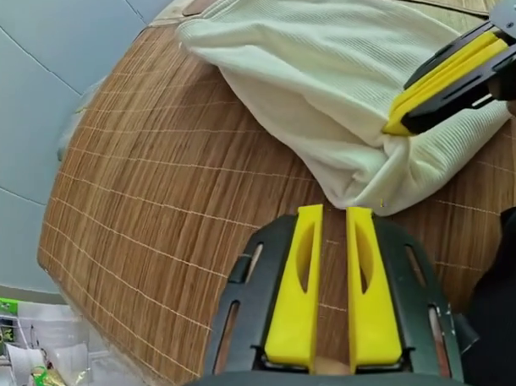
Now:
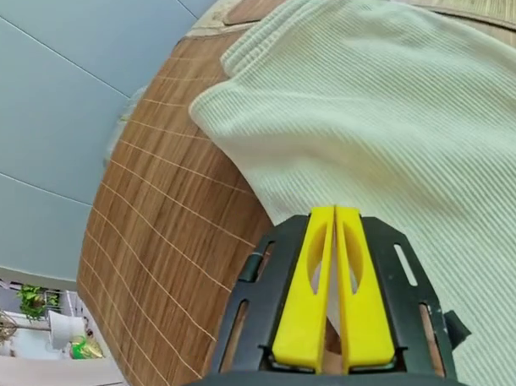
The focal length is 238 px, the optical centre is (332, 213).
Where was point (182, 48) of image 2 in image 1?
[145, 35]
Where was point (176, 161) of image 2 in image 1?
[150, 106]
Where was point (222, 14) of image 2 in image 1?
[180, 8]
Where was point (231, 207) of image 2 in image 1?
[204, 115]
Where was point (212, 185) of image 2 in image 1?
[186, 108]
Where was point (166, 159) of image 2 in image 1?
[139, 108]
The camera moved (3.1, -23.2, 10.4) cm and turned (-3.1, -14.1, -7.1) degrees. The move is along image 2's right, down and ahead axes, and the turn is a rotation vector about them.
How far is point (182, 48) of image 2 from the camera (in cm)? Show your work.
Same point in image 1: (145, 35)
Lens distortion: too large to triangulate
Depth by eye ≈ 54.4 cm
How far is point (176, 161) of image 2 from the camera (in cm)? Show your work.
Same point in image 1: (150, 106)
Lens distortion: too large to triangulate
Depth by eye ≈ 42.8 cm
